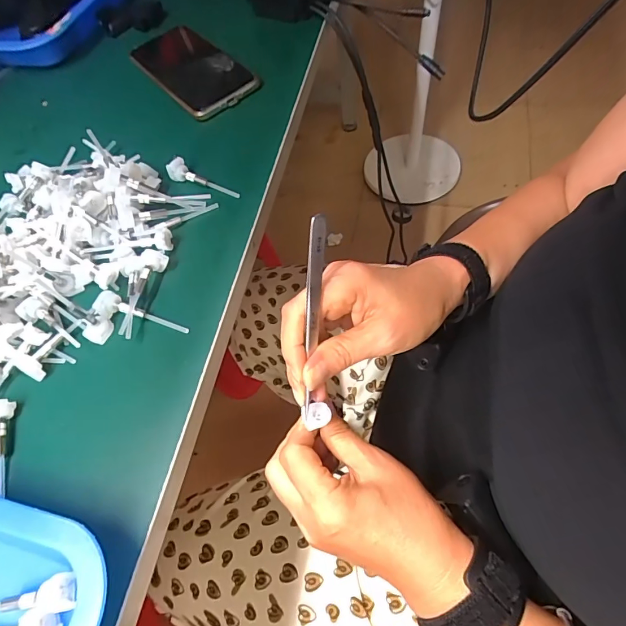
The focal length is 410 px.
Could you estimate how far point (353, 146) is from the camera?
4.572 feet

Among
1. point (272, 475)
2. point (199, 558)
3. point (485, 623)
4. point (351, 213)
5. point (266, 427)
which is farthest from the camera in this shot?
point (351, 213)

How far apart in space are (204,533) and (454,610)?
316 millimetres

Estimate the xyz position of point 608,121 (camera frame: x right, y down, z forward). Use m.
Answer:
(0.224, -0.145, 0.309)

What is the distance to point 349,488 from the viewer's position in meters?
0.235

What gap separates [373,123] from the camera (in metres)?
0.529

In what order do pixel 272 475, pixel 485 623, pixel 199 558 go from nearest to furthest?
pixel 485 623
pixel 272 475
pixel 199 558

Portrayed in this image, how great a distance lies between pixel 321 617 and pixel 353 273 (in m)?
0.326

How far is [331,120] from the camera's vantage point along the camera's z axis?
4.315 feet

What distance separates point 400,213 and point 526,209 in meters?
0.327

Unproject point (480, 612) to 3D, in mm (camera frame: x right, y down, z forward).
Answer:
(88, 158, 215)

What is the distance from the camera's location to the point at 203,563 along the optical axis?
433mm

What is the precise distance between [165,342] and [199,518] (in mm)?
290

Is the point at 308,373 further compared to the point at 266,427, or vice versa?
the point at 266,427

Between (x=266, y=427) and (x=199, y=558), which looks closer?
(x=199, y=558)

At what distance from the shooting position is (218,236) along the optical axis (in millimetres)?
330

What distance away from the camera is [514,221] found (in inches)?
13.22

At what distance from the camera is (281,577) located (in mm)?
394

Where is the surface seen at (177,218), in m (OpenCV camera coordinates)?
(-0.110, -0.077, 0.331)

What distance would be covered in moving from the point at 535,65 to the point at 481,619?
2.299 metres

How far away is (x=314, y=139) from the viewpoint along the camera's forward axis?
128.9 cm

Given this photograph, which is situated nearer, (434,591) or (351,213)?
(434,591)

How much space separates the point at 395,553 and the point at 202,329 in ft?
0.601
